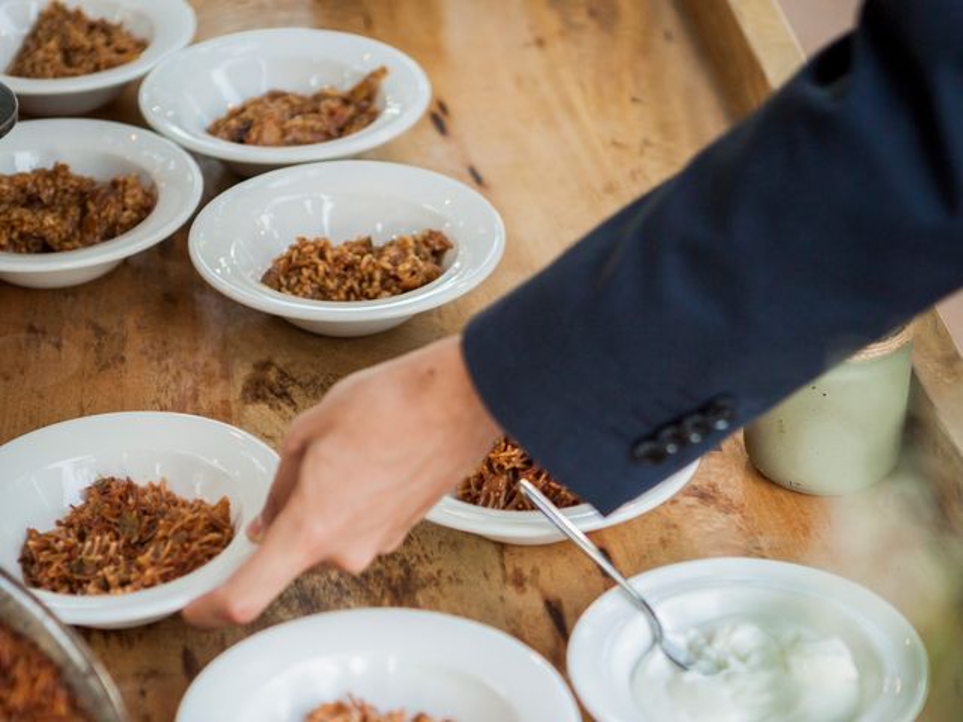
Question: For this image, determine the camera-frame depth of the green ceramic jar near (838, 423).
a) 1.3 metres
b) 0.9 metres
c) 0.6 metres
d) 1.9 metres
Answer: a

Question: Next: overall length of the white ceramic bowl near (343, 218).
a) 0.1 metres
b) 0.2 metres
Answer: b

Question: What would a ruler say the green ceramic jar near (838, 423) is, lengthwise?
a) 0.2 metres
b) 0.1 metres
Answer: b

